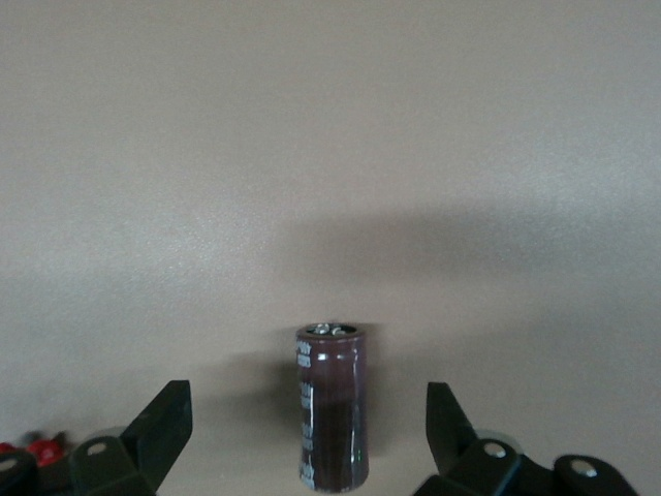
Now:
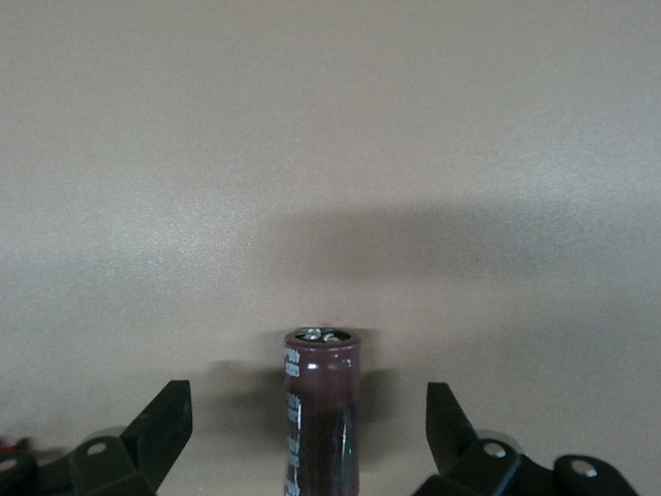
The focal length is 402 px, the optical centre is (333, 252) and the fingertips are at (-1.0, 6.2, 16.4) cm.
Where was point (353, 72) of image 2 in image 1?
[352, 87]
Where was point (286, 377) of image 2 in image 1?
[299, 368]
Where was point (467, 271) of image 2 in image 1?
[463, 267]
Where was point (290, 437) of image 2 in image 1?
[304, 423]
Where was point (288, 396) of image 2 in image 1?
[301, 385]
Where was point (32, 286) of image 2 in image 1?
[65, 293]
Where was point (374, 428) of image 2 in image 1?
[381, 415]
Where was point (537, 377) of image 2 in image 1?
[533, 364]
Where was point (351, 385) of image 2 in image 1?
[358, 374]
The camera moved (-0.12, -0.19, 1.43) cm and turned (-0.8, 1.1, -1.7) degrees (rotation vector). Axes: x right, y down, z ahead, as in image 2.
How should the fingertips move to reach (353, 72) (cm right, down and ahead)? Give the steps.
Same point in image 1: (352, 87)
Lens distortion: small
With the camera's turn undone = (352, 87) rotated by (0.8, -1.1, 1.7) degrees = (349, 81)
Shift in y = 81 − 72 = 9 px, too small to triangulate
Depth by eye ≈ 16.4 cm
Right of the camera = (x − centre x) × depth / focal length = (353 − 333) × 16.4 / 402 = 0.8 cm
Down from the camera = (y − centre y) × depth / focal length = (72 − 252) × 16.4 / 402 = -7.3 cm
From the fingertips = (right, down, depth) − fingertips = (0.8, -7.3, 16.4) − (-1.0, 6.2, 16.4) = (1.8, -13.5, 0.0) cm
Would the fingertips close on that exact spot? no
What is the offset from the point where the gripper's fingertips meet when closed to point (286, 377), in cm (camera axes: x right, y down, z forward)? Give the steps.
Same point in image 1: (299, 368)
Lens distortion: small
With the camera's turn undone = (299, 368) rotated by (0.8, -1.1, 1.7) degrees = (288, 361)
Shift in y = 361 − 377 = -16 px
Pixels from centre = 361 − 252 = 109 px
Depth = (focal length × move down − pixels from centre × move ahead) / shift = (402 × (-0.19) − 109 × 1.43) / (-16) = (-76.38 − 155.87) / (-16) = -232.25 / (-16) = 14.5 cm
Right of the camera = (x − centre x) × depth / focal length = (286 − 333) × 14.5 / 402 = -1.7 cm
Down from the camera = (y − centre y) × depth / focal length = (377 − 252) × 14.5 / 402 = 4.5 cm
From the fingertips = (right, down, depth) − fingertips = (-1.7, 4.5, 14.5) − (-1.0, 6.2, 16.4) = (-0.7, -1.7, -1.9) cm
Would the fingertips close on that exact spot? no
